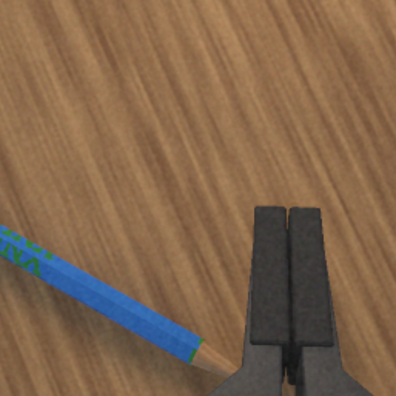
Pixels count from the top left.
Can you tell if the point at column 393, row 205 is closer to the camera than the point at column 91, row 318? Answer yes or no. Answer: Yes
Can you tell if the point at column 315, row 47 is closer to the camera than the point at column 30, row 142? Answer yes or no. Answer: Yes
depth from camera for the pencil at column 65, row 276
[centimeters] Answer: 15.4
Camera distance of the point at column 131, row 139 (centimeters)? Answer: 15.8
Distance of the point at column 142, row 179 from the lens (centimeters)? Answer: 15.7
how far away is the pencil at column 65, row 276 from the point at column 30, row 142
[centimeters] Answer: 4.6
